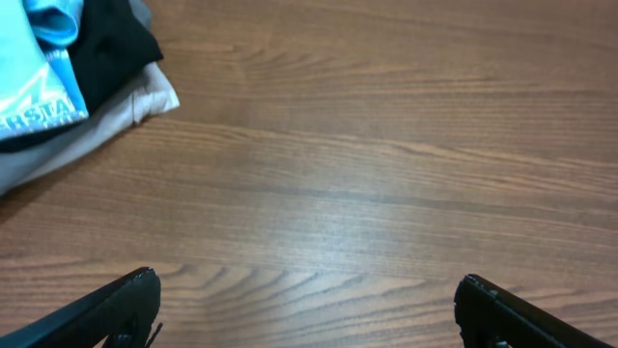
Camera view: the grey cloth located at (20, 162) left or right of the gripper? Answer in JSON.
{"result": "left"}
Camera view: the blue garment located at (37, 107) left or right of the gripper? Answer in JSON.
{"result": "left"}
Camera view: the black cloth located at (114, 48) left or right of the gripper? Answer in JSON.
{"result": "left"}
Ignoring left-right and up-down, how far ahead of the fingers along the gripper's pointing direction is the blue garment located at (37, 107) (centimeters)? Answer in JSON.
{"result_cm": 16.2}
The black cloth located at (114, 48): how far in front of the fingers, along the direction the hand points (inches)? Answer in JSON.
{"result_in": 8.8}
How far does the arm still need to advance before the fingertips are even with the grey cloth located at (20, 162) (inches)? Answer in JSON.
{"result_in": 7.1}
